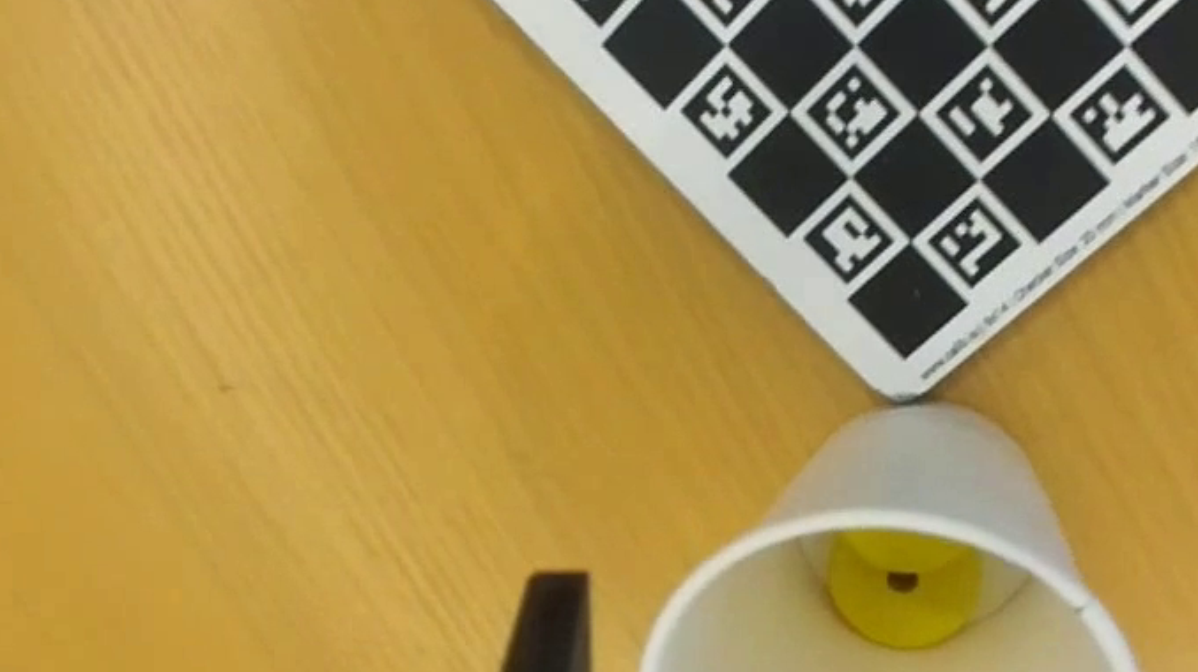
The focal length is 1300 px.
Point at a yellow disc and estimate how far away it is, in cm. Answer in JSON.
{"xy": [908, 607], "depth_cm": 30.8}
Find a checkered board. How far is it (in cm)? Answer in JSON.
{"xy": [924, 15], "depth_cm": 27.4}
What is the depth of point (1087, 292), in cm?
29.8
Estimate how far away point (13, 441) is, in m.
0.378
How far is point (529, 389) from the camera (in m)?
0.337
